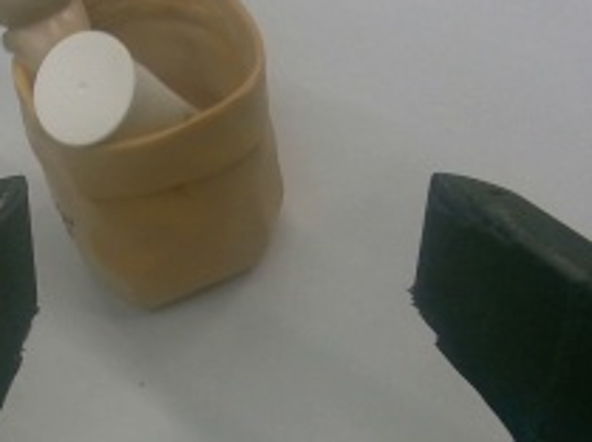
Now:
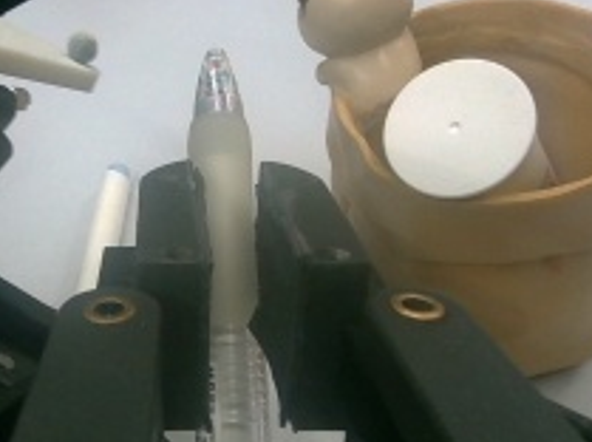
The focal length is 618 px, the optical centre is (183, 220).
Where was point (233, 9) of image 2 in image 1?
out of view
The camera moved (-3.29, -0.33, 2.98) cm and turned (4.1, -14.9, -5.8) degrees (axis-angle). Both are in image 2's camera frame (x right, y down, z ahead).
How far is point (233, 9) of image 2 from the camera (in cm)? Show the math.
Same point in image 1: out of view, so can't triangulate
Estimated depth ≈ 36.1 cm
